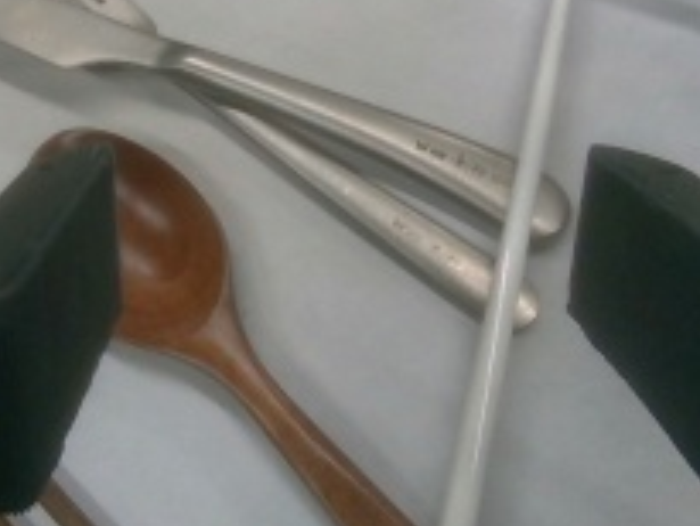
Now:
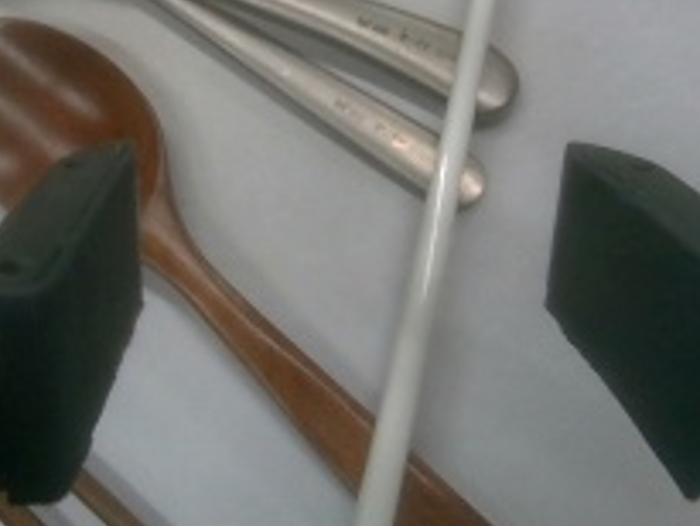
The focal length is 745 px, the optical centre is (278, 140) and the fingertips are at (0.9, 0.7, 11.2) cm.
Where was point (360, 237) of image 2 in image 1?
[417, 356]
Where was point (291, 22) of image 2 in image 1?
[353, 142]
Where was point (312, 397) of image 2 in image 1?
[368, 517]
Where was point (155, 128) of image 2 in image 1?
[220, 238]
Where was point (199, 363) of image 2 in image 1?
[258, 476]
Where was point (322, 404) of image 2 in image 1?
[378, 524]
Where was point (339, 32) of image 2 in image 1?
[398, 154]
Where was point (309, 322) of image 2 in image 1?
[367, 440]
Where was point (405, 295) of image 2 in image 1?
[462, 416]
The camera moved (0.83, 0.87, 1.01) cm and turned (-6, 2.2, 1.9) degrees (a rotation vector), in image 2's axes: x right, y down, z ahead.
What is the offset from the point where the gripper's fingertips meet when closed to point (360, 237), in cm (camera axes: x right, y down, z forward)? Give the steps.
In image 1: (417, 356)
Lens distortion: small
Corrected for the turn = (417, 356) rotated by (6, -2.2, -1.9) degrees = (390, 268)
Shift in y = 268 - 237 = 31 px
Pixels from centre = 268 - 140 = 128 px
Depth = (focal length · move down - pixels from centre · move ahead) / shift = (745 · 0.87 - 128 · 1.01) / 31 = (648.15 - 129.28) / 31 = 518.87 / 31 = 16.7 cm
Right of the camera = (x - centre x) · depth / focal length = (360 - 278) · 16.7 / 745 = 1.8 cm
Down from the camera = (y - centre y) · depth / focal length = (237 - 140) · 16.7 / 745 = 2.2 cm
Offset = (right, down, depth) - fingertips = (1.8, 2.2, 16.7) - (0.9, 0.7, 11.2) = (0.9, 1.5, 5.5) cm
If I closed now, would that point be between the fingertips? no
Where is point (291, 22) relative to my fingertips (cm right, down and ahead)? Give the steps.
In image 1: (353, 142)
Lens distortion: small
Corrected for the turn = (353, 142) rotated by (6, -2.2, -1.9) degrees = (323, 62)
Shift in y = 62 - 22 = 40 px
Pixels from centre = 62 - 140 = -78 px
Depth = (focal length · move down - pixels from centre · move ahead) / shift = (745 · 0.87 - (-78) · 1.01) / 40 = (648.15 - (-78.78)) / 40 = 726.93 / 40 = 18.2 cm
Right of the camera = (x - centre x) · depth / focal length = (291 - 278) · 18.2 / 745 = 0.3 cm
Down from the camera = (y - centre y) · depth / focal length = (22 - 140) · 18.2 / 745 = -2.9 cm
Offset = (right, down, depth) - fingertips = (0.3, -2.9, 18.2) - (0.9, 0.7, 11.2) = (-0.6, -3.6, 7.0) cm
If I closed now, would that point be between the fingertips? no
